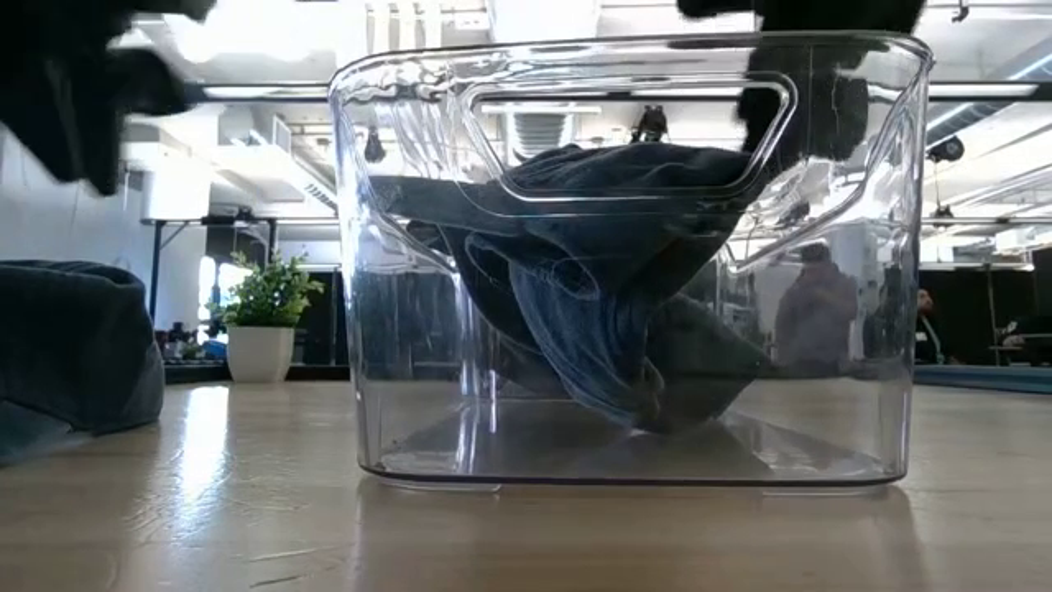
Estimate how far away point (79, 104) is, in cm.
29.7
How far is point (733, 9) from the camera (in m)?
0.281
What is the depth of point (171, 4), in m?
0.300
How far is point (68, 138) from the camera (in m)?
0.263
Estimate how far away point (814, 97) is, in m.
0.254
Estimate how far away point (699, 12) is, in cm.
28.8
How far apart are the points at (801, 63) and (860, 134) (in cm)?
10.9
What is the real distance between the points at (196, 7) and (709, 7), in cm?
28.1
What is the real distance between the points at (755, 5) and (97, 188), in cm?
36.3
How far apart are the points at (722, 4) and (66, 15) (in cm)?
32.2
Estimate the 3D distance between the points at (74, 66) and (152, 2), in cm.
5.8
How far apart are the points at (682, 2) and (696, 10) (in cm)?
1.0
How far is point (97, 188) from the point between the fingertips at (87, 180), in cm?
1.1
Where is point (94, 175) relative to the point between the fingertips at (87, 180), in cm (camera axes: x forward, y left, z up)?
1.1, 0.5, 0.5
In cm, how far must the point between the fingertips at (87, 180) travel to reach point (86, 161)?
1.9
